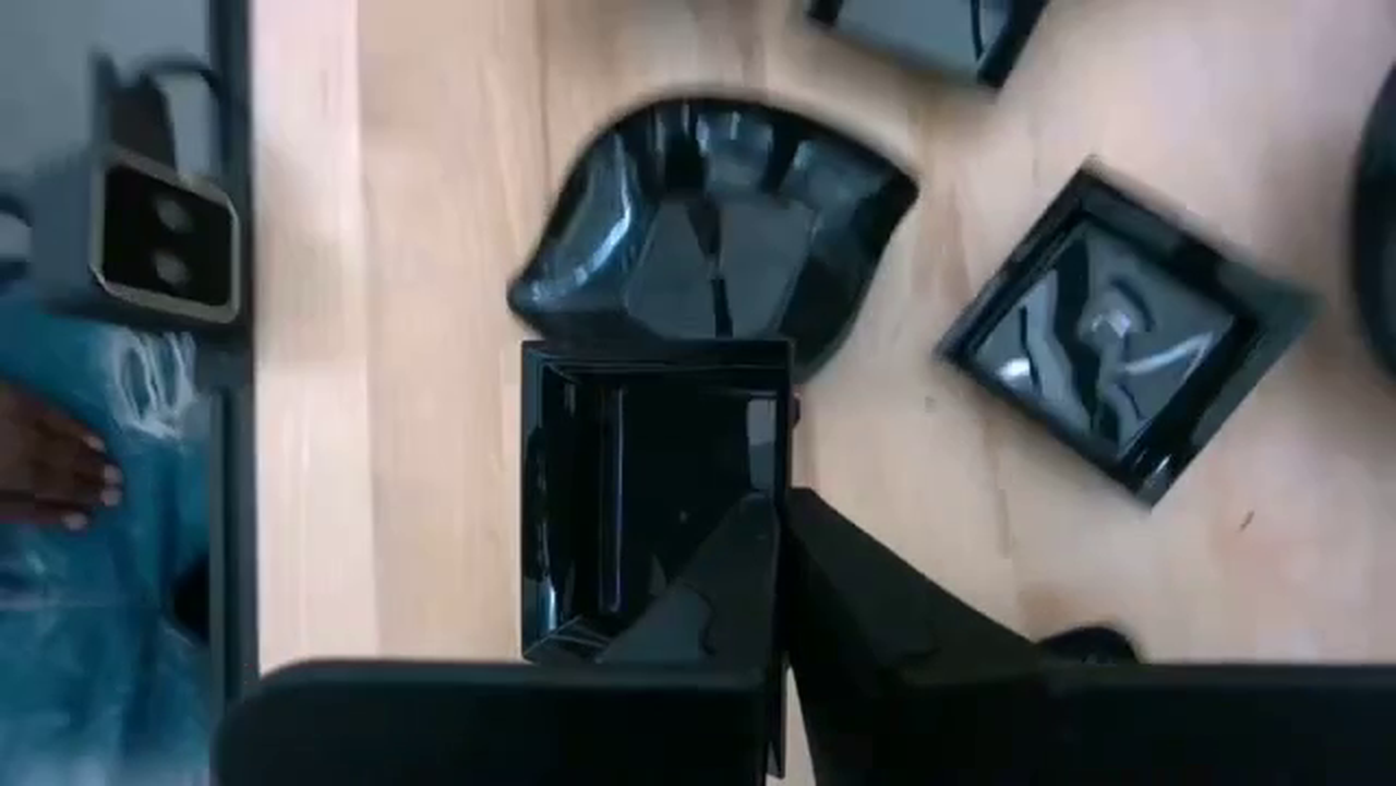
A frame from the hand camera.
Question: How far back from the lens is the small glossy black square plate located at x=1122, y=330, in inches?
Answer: Roughly 6.8 in from the viewpoint.

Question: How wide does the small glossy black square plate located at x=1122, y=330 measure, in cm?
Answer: I'd put it at 6.2 cm.

